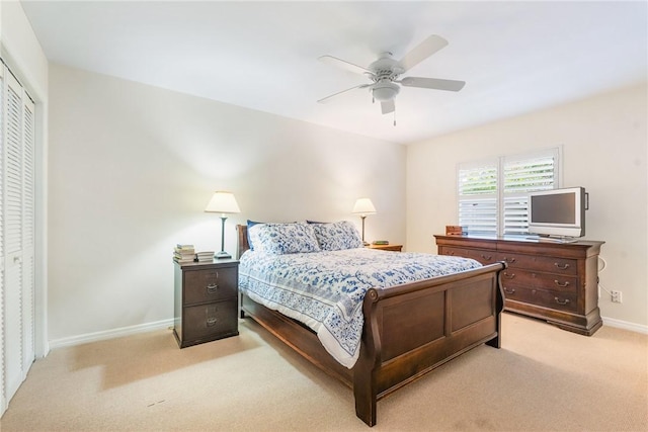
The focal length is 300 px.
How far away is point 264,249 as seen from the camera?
3166 millimetres

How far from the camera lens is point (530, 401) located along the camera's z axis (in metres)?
1.90

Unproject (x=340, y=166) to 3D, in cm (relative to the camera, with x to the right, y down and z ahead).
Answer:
(26, -77, 461)

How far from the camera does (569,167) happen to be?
11.7 ft

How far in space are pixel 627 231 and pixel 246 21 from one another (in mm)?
4201

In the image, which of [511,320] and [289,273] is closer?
[289,273]

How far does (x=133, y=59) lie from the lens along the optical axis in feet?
8.47

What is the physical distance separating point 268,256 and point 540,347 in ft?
8.66

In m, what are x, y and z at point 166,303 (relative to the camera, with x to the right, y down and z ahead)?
(-1.68, 0.93, 3.18)

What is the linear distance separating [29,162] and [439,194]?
16.5 feet

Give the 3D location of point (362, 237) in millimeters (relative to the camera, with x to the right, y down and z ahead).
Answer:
(619, 337, 4738)

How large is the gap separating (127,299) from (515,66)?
14.1ft

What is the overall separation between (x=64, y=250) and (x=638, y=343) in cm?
533

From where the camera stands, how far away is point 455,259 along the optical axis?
265cm

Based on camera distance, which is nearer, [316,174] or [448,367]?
[448,367]

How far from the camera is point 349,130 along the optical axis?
461 cm

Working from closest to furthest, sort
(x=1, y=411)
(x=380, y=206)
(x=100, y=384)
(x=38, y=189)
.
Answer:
(x=1, y=411) < (x=100, y=384) < (x=38, y=189) < (x=380, y=206)

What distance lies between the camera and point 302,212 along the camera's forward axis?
417cm

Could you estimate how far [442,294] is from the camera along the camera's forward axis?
7.27 ft

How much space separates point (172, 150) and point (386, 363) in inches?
115

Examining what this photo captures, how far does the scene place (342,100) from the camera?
11.3 feet

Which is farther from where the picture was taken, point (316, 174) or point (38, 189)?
point (316, 174)

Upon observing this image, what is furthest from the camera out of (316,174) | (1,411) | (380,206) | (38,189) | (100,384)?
(380,206)
